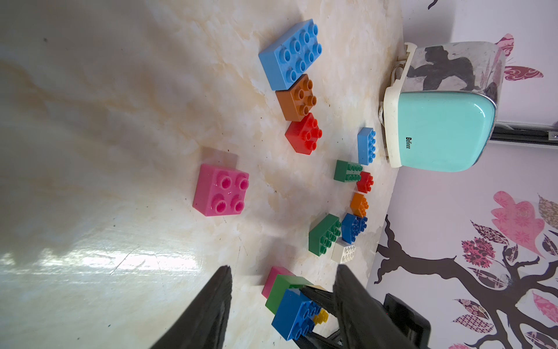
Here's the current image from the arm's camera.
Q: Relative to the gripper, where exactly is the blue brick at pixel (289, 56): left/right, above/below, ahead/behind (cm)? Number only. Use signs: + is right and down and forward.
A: (0.7, -9.2, 11.9)
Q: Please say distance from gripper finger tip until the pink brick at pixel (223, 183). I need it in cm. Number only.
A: 7.0
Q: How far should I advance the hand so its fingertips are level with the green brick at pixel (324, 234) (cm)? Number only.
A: 15.2
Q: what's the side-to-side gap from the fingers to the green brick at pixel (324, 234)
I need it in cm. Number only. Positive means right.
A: 6.4
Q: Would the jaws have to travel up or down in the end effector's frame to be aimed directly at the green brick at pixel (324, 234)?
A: down
